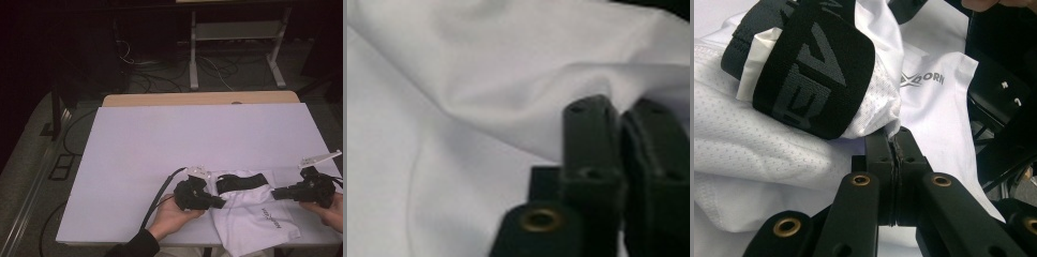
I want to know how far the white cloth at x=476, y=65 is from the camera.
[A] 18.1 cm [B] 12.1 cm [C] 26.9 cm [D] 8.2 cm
B

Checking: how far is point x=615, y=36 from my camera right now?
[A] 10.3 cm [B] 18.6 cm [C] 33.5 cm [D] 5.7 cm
A

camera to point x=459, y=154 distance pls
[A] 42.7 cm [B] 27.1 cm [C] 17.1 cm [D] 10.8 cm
C

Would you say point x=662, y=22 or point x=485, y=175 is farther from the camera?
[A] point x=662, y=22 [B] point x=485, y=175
B

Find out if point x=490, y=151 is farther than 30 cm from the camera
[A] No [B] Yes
A

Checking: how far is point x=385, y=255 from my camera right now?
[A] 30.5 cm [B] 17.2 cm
B

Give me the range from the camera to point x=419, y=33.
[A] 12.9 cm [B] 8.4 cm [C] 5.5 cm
A

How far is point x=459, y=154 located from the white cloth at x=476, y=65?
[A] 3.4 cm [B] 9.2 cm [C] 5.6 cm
C

